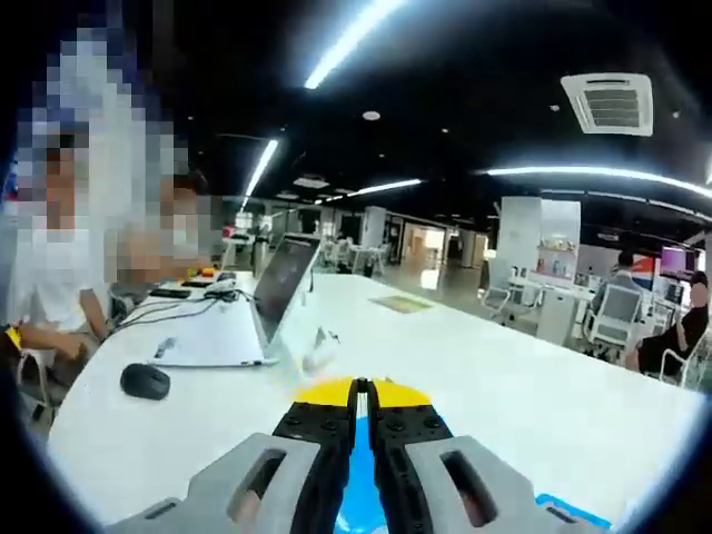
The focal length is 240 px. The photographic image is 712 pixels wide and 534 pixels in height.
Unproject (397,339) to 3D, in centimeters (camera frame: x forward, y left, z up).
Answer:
(59.6, -9.4, -18.8)

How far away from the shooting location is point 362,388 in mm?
109

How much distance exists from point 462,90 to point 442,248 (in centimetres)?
317.7

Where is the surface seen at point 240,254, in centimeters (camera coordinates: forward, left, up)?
(448.9, 255.0, 30.7)

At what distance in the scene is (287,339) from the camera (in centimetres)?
51.0

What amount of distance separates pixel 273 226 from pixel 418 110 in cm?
361.7

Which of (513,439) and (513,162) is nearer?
(513,439)

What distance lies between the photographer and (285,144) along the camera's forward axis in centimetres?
342.3

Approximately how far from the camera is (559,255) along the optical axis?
2.58 metres

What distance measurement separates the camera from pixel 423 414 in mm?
73

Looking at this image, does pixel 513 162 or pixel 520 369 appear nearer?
pixel 520 369

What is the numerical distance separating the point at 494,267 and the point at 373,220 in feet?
8.37

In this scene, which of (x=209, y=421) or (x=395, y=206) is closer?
(x=209, y=421)

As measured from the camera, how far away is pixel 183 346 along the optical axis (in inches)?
13.84

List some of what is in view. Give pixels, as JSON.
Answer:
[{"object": "blue bin", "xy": [358, 490]}]

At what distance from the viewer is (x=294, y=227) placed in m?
4.67

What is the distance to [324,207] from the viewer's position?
15.532 feet

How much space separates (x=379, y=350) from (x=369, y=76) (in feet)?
8.06
